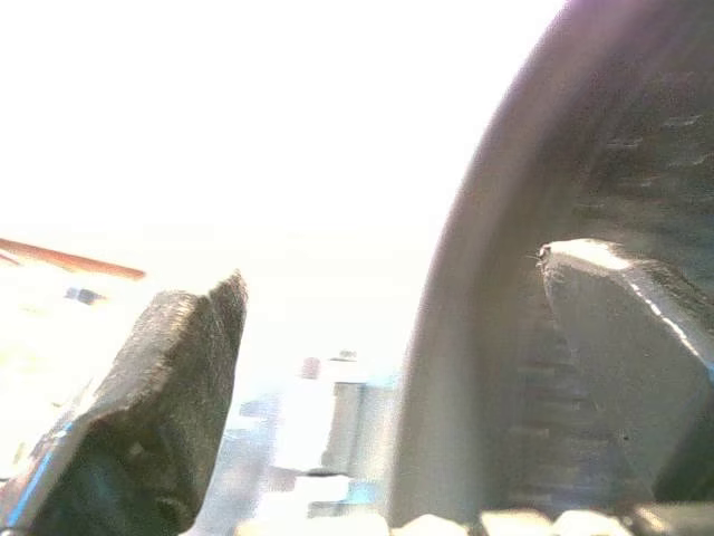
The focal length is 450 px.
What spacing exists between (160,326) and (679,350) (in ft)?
0.24

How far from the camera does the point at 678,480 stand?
0.06 metres

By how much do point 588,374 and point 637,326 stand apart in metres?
0.02

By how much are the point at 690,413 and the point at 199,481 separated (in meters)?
0.07

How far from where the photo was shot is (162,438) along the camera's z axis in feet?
0.19

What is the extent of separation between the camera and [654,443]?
0.07 metres

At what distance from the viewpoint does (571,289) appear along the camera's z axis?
3.47 inches

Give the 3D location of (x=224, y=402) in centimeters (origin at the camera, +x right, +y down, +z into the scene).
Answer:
(-2.5, 2.6, 8.3)

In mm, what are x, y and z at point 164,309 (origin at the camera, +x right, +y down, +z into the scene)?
(-30, 8, 70)

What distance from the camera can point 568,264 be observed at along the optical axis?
0.287ft

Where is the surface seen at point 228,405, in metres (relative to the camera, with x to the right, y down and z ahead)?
(-0.025, 0.028, 0.087)

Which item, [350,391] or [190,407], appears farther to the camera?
[350,391]

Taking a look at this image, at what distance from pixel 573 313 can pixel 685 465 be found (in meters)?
0.03

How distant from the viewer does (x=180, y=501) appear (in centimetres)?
6.6

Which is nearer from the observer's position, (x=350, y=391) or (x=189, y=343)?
(x=189, y=343)

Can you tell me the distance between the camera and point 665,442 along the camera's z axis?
0.220 feet

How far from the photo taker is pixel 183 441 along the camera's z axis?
64 millimetres

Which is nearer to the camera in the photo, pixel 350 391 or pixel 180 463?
pixel 180 463

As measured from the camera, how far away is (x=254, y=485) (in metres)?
0.38

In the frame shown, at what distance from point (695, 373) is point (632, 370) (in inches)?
0.52

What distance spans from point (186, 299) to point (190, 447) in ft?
0.07
